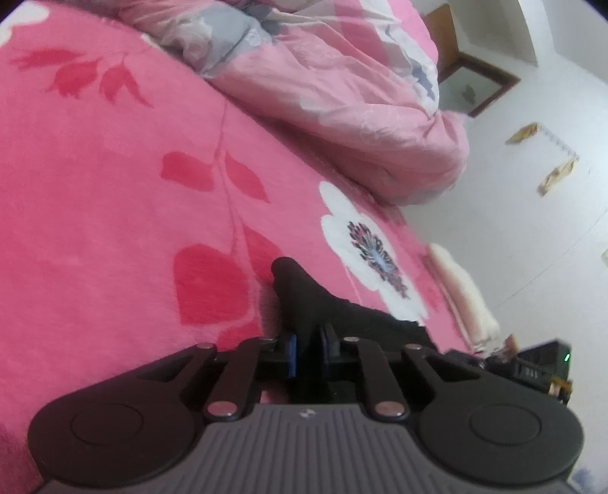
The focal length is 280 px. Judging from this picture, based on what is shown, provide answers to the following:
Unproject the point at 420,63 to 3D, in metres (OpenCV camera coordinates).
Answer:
(0.268, -0.459, 0.506)

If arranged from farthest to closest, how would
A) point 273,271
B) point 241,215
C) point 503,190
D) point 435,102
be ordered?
1. point 503,190
2. point 435,102
3. point 241,215
4. point 273,271

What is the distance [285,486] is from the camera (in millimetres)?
37

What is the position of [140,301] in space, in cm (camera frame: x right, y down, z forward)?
(-6.3, 1.5, 9.5)

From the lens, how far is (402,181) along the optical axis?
1.827 feet

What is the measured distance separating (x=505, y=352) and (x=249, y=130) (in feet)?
2.192

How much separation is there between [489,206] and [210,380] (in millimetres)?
1883

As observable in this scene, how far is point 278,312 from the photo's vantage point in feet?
0.510

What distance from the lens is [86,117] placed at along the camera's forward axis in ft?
0.389

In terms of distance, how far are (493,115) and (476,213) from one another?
87.9cm

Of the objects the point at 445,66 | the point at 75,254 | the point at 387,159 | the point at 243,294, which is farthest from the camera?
the point at 445,66

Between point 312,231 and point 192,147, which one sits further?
point 312,231

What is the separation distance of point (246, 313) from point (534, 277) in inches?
65.07

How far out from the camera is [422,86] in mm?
520

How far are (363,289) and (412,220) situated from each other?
5.771 feet

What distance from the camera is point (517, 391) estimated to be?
0.055 m

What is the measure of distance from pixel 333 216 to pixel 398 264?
0.575 feet

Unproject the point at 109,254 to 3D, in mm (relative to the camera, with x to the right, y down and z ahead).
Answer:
(-78, -3, 95)

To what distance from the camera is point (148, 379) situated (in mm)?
69

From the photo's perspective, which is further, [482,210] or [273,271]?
[482,210]

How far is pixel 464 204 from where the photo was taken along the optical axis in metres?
1.622

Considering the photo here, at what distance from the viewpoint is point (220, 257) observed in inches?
5.88
